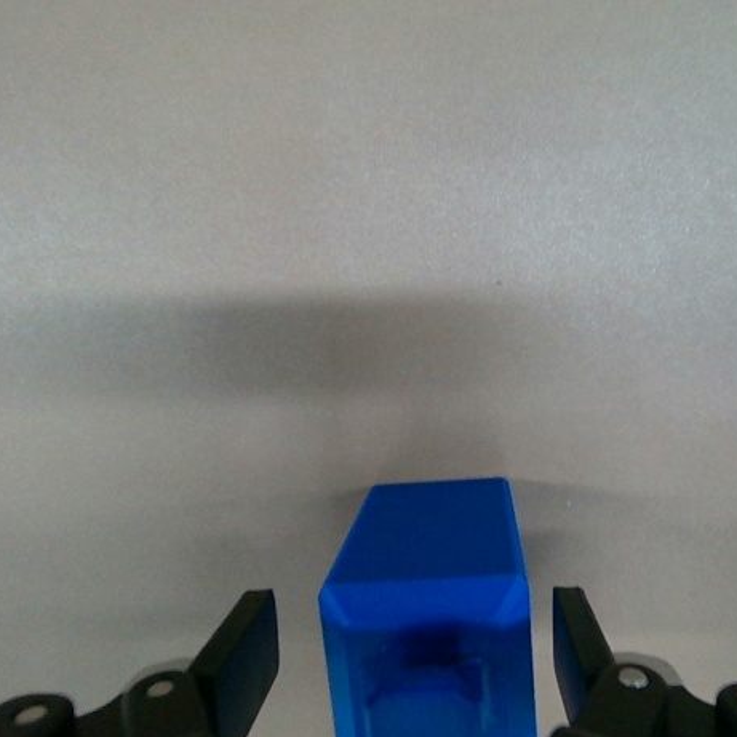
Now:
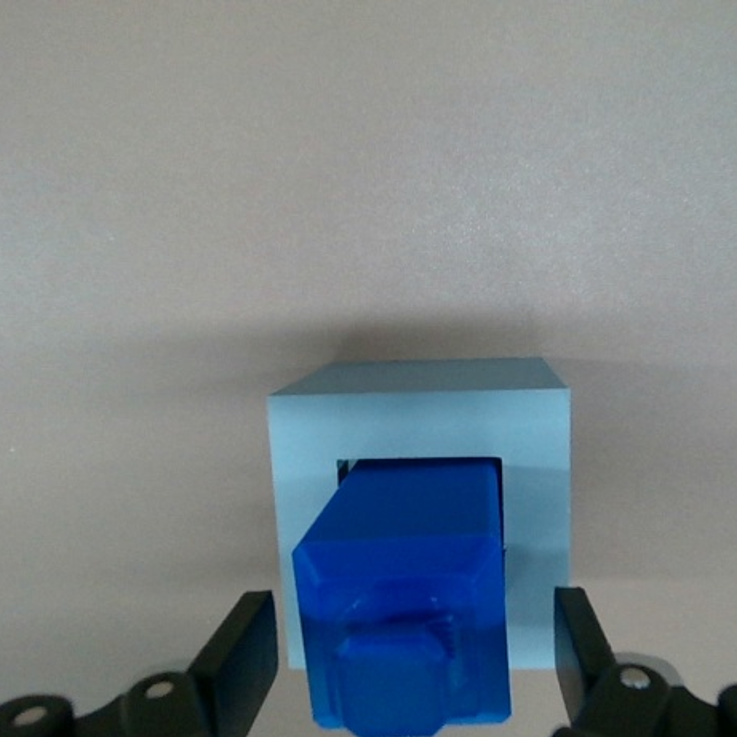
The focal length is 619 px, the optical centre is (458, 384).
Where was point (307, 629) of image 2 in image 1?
moved
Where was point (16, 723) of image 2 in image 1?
on the gripper
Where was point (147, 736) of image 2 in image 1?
on the gripper
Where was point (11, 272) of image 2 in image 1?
[622, 269]
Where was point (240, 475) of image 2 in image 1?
out of view
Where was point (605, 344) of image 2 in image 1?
out of view
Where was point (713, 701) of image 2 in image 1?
on the gripper
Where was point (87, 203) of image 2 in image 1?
out of view
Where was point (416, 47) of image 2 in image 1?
out of view
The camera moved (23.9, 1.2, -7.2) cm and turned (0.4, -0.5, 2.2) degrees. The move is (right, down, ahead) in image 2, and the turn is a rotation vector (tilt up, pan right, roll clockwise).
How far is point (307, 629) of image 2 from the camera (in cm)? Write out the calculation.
In image 1: it moved, so can't triangulate
Depth ≈ 13.1 cm
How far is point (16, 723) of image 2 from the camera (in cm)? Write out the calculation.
In image 1: it moves with the camera, so can't triangulate
Depth ≈ 9.4 cm
